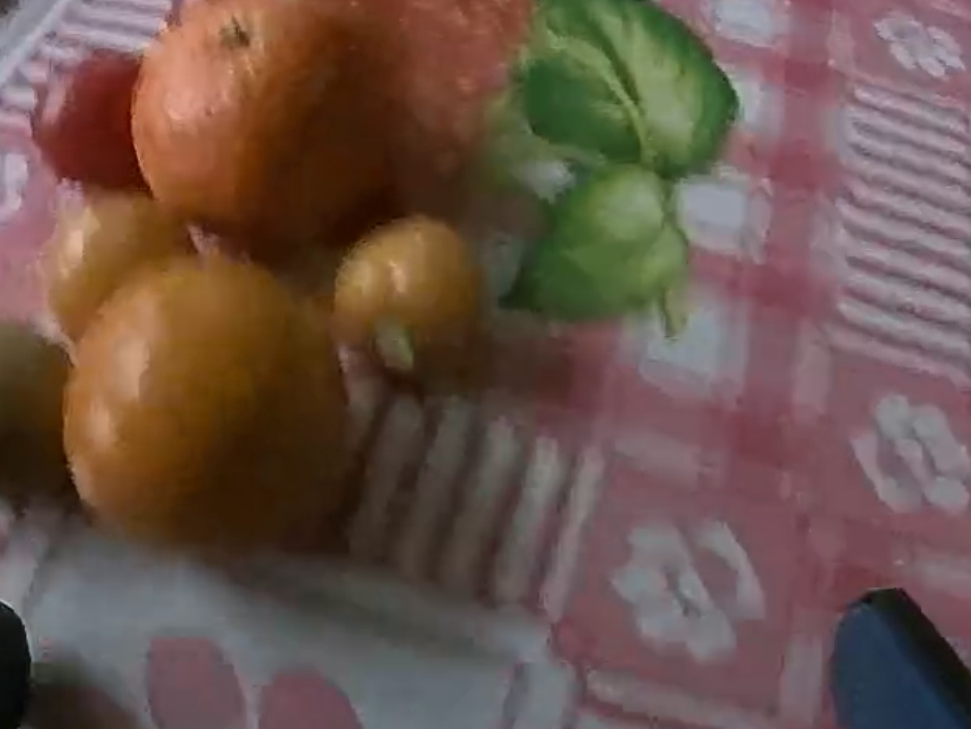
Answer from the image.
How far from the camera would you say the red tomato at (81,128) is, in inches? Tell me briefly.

The red tomato at (81,128) lies at roughly 5.6 in from the camera.

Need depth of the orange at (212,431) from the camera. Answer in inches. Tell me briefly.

The distance from the camera to the orange at (212,431) is 3.9 in.

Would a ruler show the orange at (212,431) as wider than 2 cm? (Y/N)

Y.

